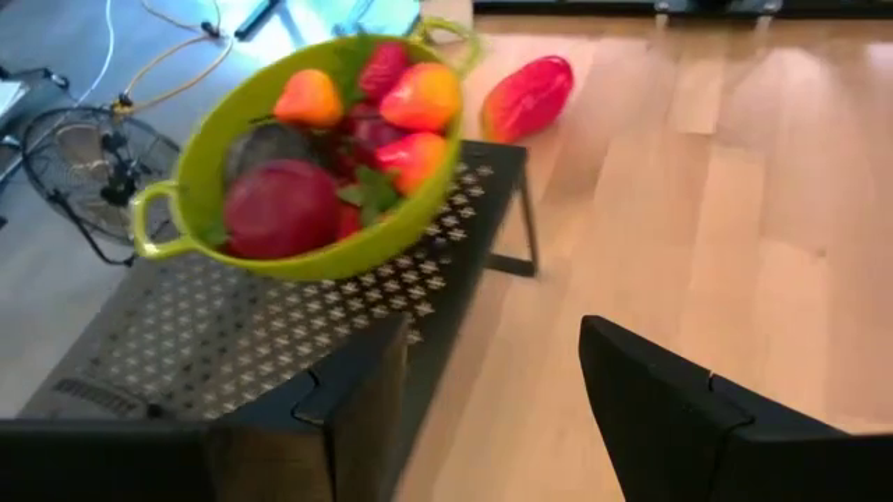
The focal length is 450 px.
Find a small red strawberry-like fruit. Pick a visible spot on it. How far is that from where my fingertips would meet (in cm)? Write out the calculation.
Where the fingertips would meet: pixel (492, 334), depth ≈ 11.0 cm
Small red strawberry-like fruit: pixel (385, 67), depth ≈ 23.7 cm
Ahead = object depth − fingertip depth = 23.7 − 11.0 = 12.7 cm
Right of the fingertips ≈ -4.4 cm
Down from the fingertips ≈ -11.8 cm
Distance = √(ahead² + right² + down²) = √(12.7² + (-4.4)² + (-11.8)²) = 17.9 cm
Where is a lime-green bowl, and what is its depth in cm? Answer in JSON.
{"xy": [349, 257], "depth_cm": 18.8}
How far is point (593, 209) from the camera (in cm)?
42.8
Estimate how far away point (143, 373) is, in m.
0.253
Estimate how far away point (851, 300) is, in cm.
33.4
